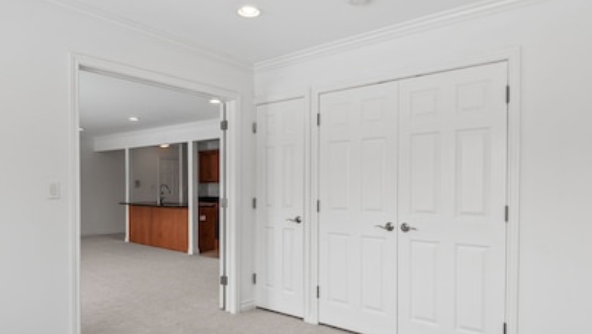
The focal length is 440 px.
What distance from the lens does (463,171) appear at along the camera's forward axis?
309 centimetres

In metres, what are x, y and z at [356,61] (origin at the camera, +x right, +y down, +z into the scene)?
(0.49, -0.87, 3.69)

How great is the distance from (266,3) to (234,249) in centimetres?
225

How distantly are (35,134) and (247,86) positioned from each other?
2.06m

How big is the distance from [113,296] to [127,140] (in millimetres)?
5811

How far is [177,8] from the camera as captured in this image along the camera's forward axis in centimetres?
303

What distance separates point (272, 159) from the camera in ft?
13.9

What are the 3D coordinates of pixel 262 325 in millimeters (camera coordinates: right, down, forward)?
(-303, 1398, 3754)

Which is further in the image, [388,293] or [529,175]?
[388,293]

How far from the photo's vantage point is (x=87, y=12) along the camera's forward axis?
300 centimetres

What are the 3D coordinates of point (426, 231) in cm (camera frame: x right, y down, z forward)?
(95, 48, 324)

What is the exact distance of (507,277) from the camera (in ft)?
9.46

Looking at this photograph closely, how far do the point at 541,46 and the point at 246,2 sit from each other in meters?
1.90

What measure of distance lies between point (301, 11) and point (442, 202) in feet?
5.51

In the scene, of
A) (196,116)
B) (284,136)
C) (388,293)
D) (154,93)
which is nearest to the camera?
(388,293)

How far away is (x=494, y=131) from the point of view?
298 centimetres

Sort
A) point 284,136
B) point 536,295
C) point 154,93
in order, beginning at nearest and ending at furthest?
point 536,295 < point 284,136 < point 154,93

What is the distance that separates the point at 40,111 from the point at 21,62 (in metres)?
0.31

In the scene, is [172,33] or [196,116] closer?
[172,33]

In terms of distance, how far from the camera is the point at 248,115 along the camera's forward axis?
14.1 feet

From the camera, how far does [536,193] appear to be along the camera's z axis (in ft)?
9.22

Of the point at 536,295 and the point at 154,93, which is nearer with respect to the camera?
the point at 536,295

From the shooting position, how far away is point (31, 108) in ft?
8.98
